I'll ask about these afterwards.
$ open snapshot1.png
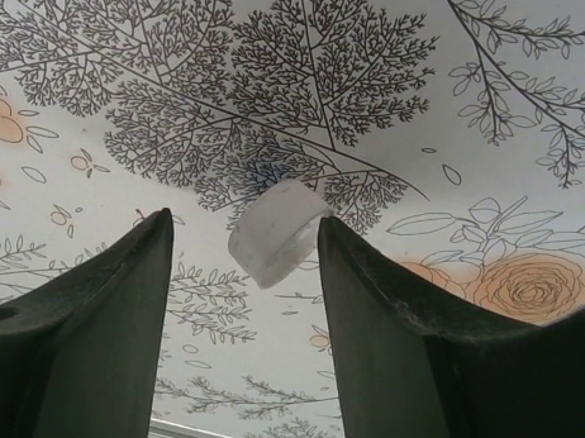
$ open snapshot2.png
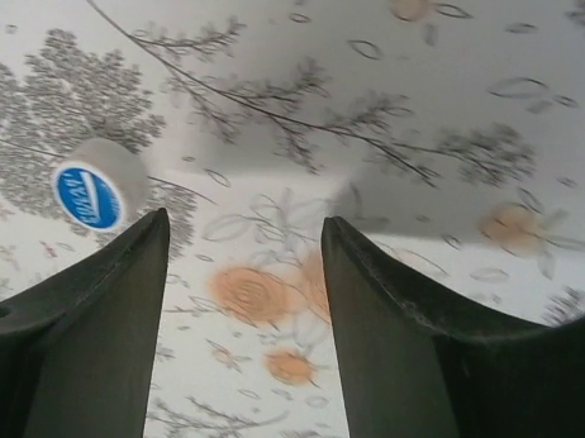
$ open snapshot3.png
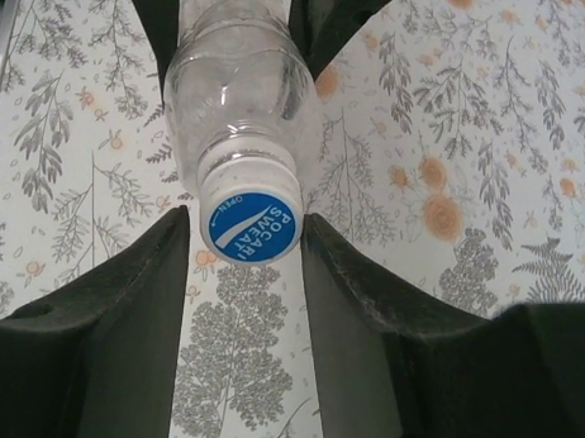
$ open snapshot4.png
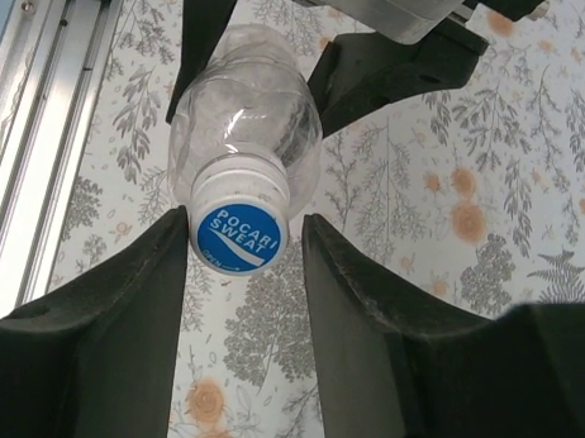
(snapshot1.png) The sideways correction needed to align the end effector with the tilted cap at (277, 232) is 0.9 centimeters to the right.
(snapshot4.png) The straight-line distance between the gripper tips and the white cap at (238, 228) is 0.9 centimeters.
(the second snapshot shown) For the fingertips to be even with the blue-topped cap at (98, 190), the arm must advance 1.4 centimeters.
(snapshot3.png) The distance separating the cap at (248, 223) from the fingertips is 1.1 centimeters.
